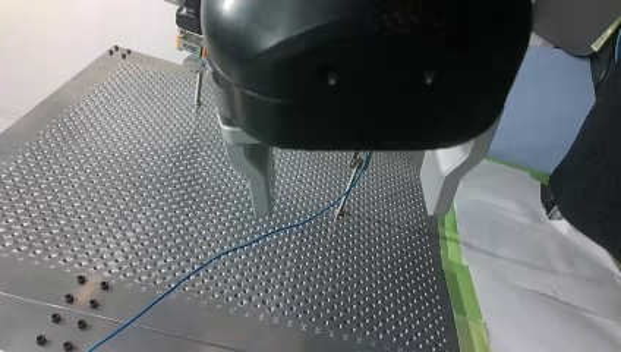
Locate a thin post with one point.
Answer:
(349,189)

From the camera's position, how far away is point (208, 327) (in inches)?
22.55

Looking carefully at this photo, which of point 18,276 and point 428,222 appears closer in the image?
point 18,276

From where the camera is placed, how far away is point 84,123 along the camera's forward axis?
2.703 feet

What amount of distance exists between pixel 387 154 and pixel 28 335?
76.5 centimetres

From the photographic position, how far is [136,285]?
1.944 ft

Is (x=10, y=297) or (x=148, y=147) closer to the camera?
(x=10, y=297)

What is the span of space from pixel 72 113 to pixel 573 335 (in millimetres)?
972

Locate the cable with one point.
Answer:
(242,247)

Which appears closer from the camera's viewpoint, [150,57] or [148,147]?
[148,147]

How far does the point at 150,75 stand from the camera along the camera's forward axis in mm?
1023

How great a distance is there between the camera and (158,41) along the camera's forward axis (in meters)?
1.532

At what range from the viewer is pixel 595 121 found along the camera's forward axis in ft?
3.361

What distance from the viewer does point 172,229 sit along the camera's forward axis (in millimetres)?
683

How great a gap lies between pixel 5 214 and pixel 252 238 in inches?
13.69

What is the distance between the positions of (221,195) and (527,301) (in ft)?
1.856

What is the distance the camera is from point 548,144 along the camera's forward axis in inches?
50.24

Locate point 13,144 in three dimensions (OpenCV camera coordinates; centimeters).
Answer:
(-49.7, -7.5, 73.5)

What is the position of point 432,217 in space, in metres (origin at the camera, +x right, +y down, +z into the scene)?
(0.234, 0.056, 0.888)
